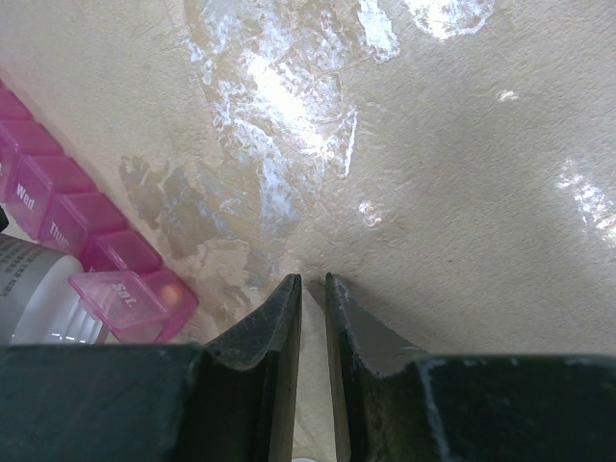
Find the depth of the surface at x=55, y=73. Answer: It's about 19 cm away.
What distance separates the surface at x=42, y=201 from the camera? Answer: 18 cm.
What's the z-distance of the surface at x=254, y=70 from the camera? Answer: Around 15 cm.
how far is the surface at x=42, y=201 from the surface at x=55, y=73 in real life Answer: Close to 7 cm.
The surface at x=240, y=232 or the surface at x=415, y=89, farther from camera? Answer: It would be the surface at x=240, y=232.
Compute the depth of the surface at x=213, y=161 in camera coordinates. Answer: It's roughly 16 cm from the lens.
